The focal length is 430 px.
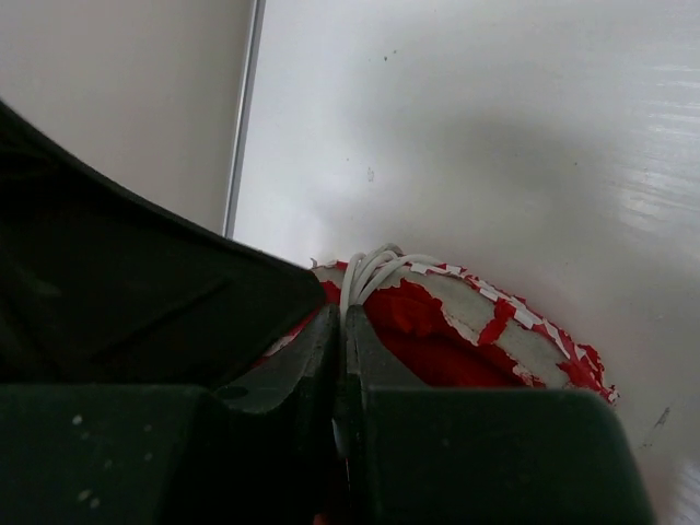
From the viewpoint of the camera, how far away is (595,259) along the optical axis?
0.425 feet

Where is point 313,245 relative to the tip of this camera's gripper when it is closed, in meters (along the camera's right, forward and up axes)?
(-0.021, 0.104, 0.027)

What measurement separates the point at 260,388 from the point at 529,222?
108 millimetres

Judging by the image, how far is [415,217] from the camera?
18.8 centimetres

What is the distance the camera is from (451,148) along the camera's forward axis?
172 millimetres

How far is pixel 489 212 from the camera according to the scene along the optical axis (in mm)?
159

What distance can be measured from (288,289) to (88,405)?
0.100m

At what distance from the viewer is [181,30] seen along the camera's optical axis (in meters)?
0.354

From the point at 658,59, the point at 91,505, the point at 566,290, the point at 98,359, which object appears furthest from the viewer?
the point at 566,290

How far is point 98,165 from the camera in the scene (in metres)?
0.362

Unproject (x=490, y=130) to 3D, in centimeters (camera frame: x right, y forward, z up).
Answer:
(4.8, 15.7, 4.7)

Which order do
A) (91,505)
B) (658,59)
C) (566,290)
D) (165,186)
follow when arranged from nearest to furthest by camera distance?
1. (91,505)
2. (658,59)
3. (566,290)
4. (165,186)

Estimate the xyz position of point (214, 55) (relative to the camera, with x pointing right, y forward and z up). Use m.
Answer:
(-0.128, 0.376, 0.180)

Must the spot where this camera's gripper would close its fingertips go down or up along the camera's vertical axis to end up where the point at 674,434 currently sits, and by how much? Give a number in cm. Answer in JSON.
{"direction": "down", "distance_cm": 2.8}

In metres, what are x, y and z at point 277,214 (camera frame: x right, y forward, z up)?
(-0.055, 0.288, 0.030)

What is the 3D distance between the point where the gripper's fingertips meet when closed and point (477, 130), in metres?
0.085

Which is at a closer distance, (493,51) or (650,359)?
(650,359)

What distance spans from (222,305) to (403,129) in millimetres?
118

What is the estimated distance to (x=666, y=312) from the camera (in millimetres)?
115

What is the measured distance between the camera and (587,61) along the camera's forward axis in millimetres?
130

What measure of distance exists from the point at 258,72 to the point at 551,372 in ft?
0.916

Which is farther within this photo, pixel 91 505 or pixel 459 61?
pixel 459 61

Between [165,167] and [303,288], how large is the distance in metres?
0.314

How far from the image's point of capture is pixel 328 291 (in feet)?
0.491

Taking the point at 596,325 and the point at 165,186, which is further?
the point at 165,186

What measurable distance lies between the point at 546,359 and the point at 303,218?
17.3 cm

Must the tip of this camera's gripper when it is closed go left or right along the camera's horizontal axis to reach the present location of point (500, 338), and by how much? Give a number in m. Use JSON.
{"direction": "right", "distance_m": 0.047}
